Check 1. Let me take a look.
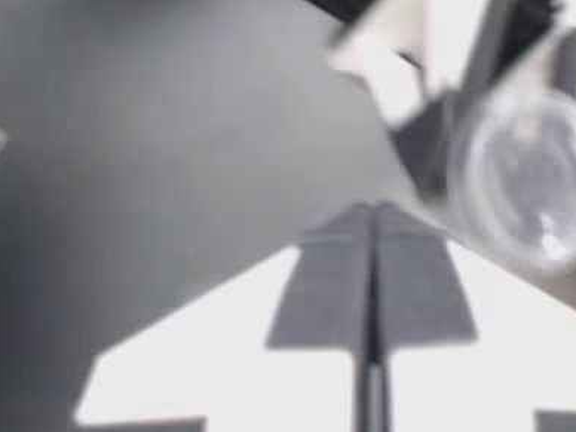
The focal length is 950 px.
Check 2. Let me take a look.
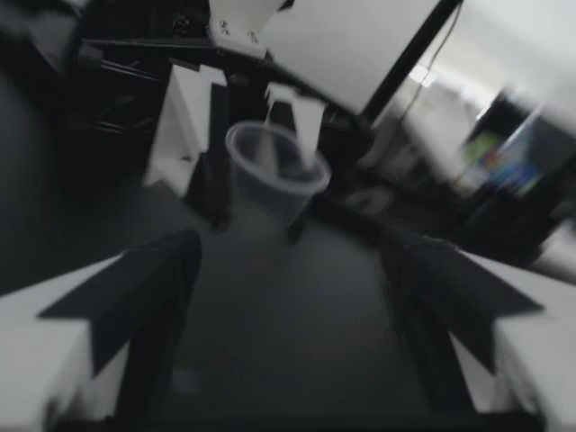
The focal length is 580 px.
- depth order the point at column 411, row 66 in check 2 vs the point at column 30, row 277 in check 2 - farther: point at column 411, row 66 in check 2
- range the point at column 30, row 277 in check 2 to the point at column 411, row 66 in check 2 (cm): 57.1
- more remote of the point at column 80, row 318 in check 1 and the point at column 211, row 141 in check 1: point at column 211, row 141 in check 1
